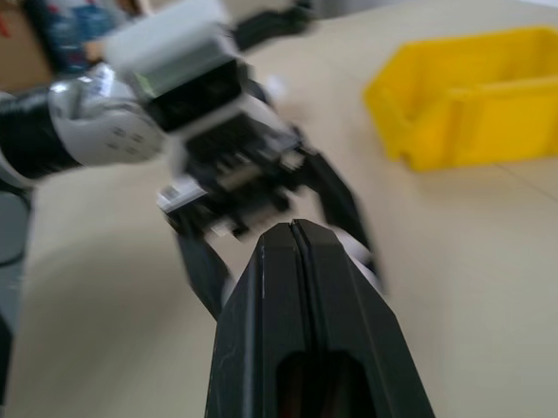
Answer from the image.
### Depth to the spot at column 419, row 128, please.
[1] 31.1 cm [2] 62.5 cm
1

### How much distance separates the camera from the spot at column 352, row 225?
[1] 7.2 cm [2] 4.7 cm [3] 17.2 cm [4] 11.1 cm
3

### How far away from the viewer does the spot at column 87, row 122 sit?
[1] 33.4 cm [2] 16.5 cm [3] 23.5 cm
3

